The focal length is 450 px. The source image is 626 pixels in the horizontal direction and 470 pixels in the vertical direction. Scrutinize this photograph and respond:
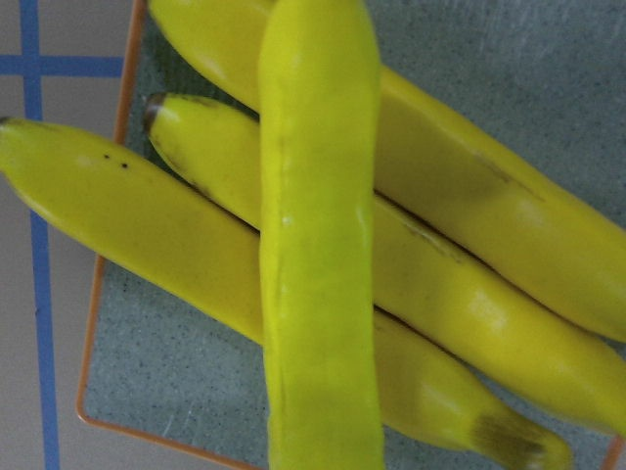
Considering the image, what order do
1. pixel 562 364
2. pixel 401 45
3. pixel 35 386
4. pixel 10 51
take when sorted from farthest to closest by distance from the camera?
pixel 35 386 → pixel 10 51 → pixel 401 45 → pixel 562 364

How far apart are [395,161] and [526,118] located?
5.2cm

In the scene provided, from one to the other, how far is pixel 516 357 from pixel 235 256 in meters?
0.10

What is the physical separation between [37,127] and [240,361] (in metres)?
0.11

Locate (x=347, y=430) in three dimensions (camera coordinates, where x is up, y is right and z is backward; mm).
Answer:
(-54, 10, -127)

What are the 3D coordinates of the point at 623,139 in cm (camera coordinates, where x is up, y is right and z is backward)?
(3.3, 10.4, -15.1)

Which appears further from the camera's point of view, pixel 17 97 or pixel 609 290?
pixel 17 97

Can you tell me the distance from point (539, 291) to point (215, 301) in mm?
108

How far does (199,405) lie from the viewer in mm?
192

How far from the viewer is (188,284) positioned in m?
0.16

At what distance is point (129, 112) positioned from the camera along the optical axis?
17.4cm

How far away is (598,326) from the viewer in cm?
13.9

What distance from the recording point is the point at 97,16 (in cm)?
22.8

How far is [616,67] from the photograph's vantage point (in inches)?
5.82

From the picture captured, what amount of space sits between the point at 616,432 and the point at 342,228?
4.06 inches

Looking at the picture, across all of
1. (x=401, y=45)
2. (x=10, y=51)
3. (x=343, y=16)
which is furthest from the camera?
(x=10, y=51)

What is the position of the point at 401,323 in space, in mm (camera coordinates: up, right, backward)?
(-32, 33, -167)

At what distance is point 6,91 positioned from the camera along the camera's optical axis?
0.795ft

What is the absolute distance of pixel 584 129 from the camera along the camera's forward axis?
0.16 m

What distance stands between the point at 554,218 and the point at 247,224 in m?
0.10

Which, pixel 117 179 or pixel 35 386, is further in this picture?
pixel 35 386

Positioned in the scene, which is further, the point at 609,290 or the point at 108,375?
the point at 108,375

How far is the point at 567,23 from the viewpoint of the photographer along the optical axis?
0.15 meters
